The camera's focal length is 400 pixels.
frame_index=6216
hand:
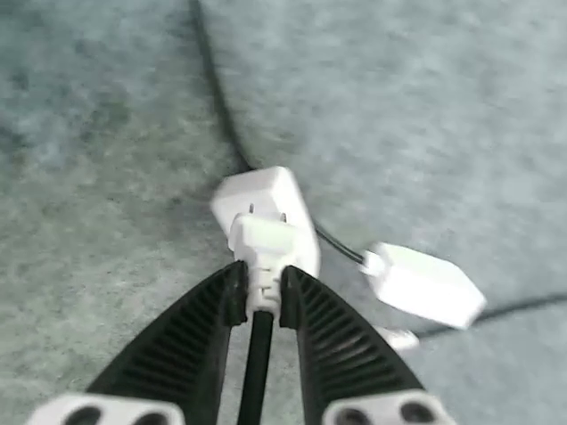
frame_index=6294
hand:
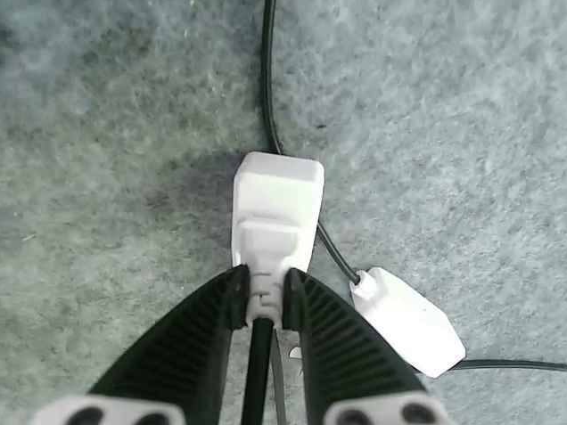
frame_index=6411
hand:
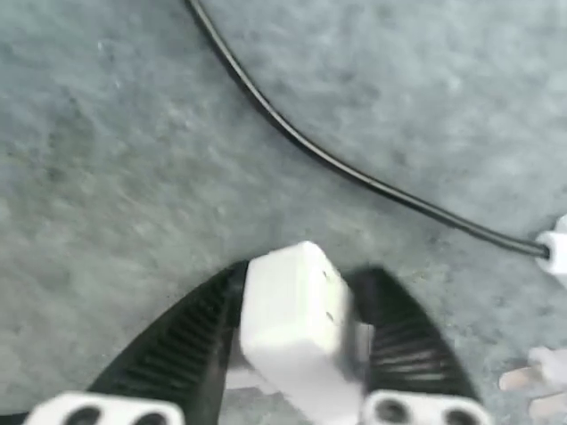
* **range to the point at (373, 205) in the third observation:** 10.1 cm.
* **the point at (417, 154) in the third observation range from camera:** 9.5 cm.
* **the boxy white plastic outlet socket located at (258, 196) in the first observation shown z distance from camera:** 14.3 cm.
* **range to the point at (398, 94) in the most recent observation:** 8.9 cm.
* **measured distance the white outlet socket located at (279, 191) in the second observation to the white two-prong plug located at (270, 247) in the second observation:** 1.8 cm.
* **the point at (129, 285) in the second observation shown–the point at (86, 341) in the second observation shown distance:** 3.8 cm.
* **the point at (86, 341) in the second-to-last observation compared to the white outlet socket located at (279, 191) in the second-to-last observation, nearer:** The white outlet socket located at (279, 191) in the second-to-last observation.
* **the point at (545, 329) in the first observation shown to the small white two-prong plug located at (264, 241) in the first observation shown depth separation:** 13.0 cm.
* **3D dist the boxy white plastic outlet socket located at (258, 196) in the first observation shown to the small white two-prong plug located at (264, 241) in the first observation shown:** 1.9 cm.
